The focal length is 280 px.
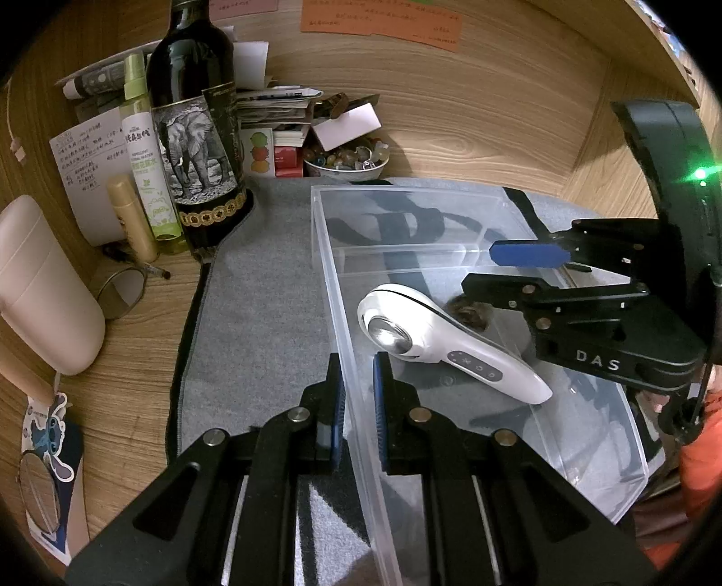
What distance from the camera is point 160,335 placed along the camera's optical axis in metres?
0.19

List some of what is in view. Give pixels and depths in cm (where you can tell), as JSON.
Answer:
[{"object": "wooden desk", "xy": [136, 316], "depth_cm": 19.4}, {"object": "clear plastic bin", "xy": [451, 216]}, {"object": "grey mat", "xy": [257, 288], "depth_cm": 21.4}, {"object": "bottle", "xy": [193, 135], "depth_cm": 14.4}]

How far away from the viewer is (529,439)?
153mm

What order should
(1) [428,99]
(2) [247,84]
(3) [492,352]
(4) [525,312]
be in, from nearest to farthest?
(4) [525,312]
(3) [492,352]
(2) [247,84]
(1) [428,99]

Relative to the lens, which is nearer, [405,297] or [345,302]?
[405,297]

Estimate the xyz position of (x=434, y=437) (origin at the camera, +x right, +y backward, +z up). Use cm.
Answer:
(2.0, -6.7, -4.0)

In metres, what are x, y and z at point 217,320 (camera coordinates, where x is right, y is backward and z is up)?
(-0.111, -0.192, -0.022)

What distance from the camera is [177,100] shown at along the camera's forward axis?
0.12 metres

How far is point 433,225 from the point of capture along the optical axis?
0.732 ft

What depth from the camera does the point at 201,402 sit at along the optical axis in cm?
15.1

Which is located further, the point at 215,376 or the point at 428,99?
the point at 428,99

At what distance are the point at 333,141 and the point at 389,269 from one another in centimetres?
16.3

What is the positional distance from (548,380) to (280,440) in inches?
8.54

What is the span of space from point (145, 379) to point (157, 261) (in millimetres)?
135

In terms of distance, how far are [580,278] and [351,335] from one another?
0.30 meters

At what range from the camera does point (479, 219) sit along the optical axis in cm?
22.3

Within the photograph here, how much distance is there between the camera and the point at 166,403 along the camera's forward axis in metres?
0.15

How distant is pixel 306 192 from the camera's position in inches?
10.70
